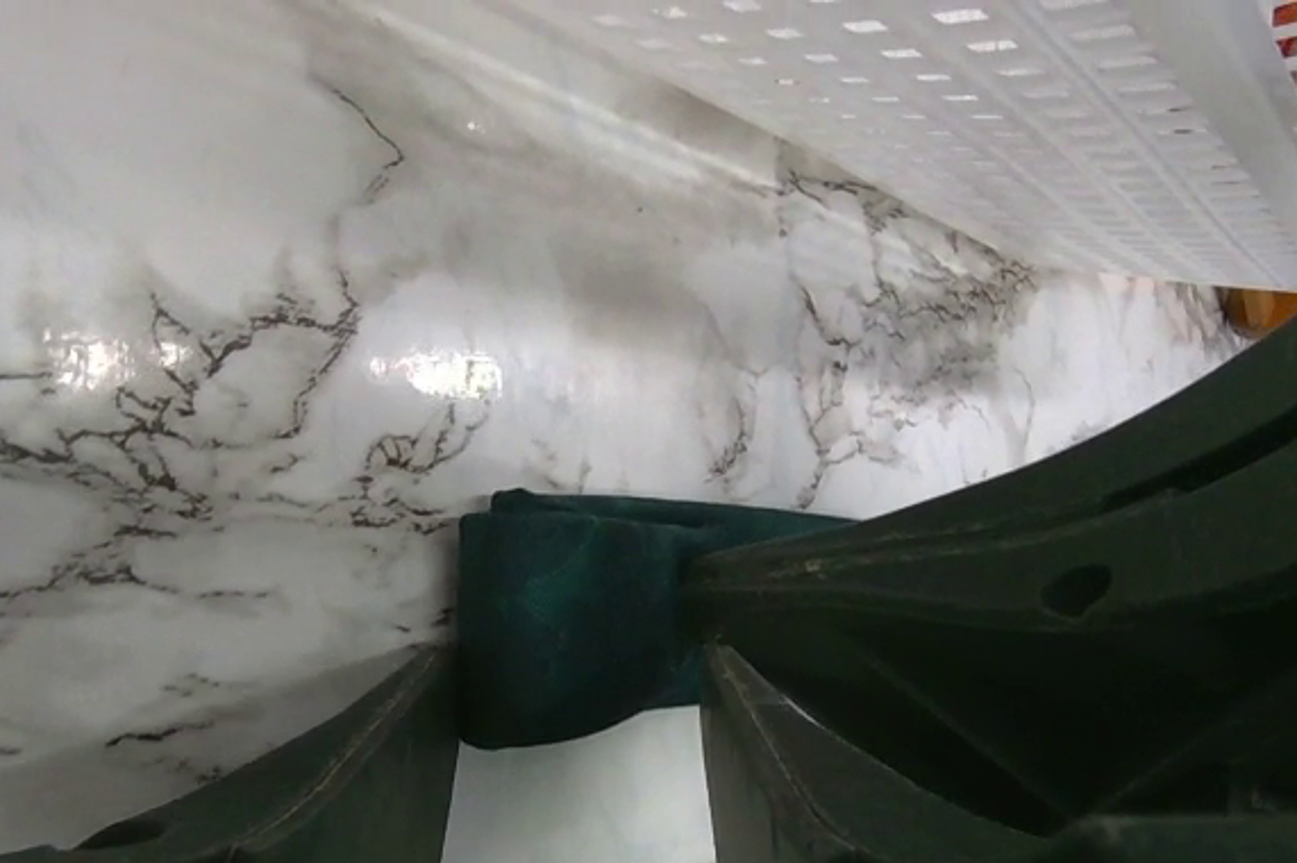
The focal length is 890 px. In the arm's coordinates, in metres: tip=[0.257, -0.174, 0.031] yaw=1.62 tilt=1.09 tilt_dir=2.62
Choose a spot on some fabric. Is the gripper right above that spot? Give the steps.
Fabric: pixel (573, 646)
Going straight down, the gripper lands at: (566, 666)
Gap right in the picture ≈ 0.001 m
Gap up in the picture ≈ 0.003 m
Picture right, in the arm's axes = (cos(yaw), sin(yaw)) = (cos(1.62), sin(1.62)) = (-0.049, 0.999)
Picture up, in the arm's axes = (-sin(yaw), cos(yaw)) = (-0.999, -0.049)
Move = gap right · picture right + gap up · picture up = 0.001 · (-0.049, 0.999) + 0.003 · (-0.999, -0.049) = (-0.003, 0.001) m
New position = tip + move = (0.257, -0.174) + (-0.003, 0.001) = (0.254, -0.173) m
Length of the move = √((-0.003)² + 0.001²) = 0.003 m
Lined up (within 0.02 m)? 0.003 < 0.02, so yes
